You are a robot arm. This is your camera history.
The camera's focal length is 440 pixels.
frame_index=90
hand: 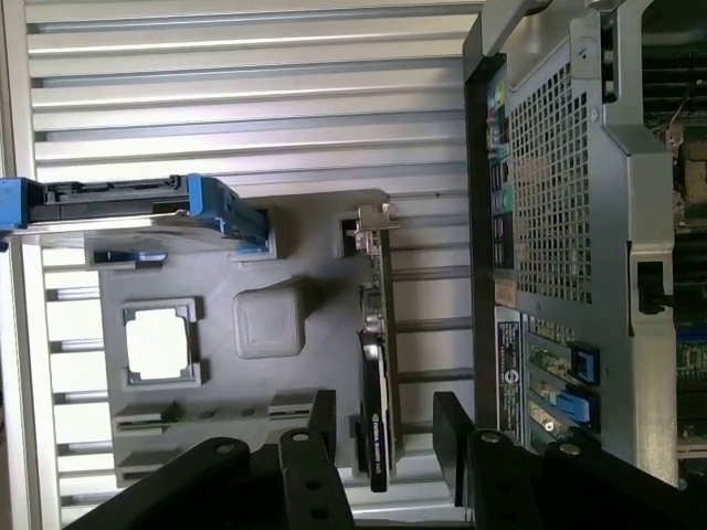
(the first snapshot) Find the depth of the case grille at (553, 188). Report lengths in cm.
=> As far as I can tell, the case grille at (553, 188) is 21.8 cm from the camera.
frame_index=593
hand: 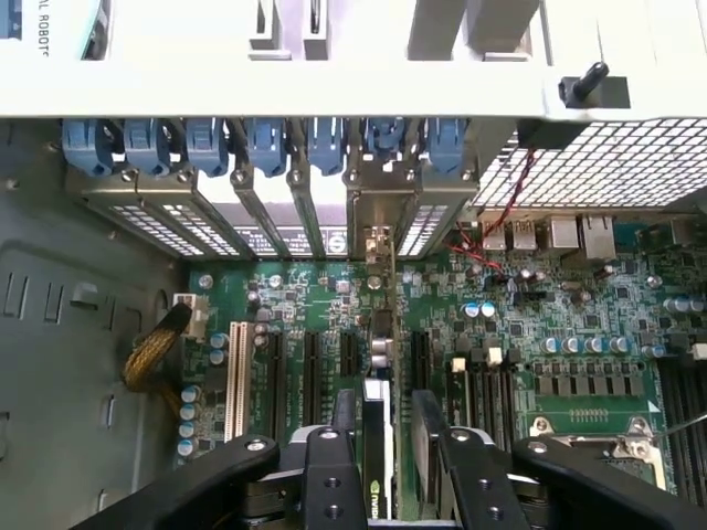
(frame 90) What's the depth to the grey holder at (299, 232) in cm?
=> Measured from the camera, the grey holder at (299, 232) is 32.3 cm away.
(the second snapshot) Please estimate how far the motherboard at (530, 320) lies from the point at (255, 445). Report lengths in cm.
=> Measured point to point, the motherboard at (530, 320) and the point at (255, 445) are 20.1 cm apart.
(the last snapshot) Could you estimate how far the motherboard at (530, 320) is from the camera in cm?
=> The distance from the camera to the motherboard at (530, 320) comes out to 25.5 cm.
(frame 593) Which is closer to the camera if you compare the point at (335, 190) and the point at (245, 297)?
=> Comparing the point at (335, 190) with the point at (245, 297), the nearer to the camera is the point at (335, 190).
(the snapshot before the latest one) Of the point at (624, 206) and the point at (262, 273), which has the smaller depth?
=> Of the point at (262, 273) and the point at (624, 206), the one nearer the lens is the point at (624, 206).
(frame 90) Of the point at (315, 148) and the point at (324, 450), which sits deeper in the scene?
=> Out of the point at (315, 148) and the point at (324, 450), the one further from the camera is the point at (315, 148).
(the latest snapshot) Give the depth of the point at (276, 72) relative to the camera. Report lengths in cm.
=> The distance from the camera to the point at (276, 72) comes out to 11.9 cm.
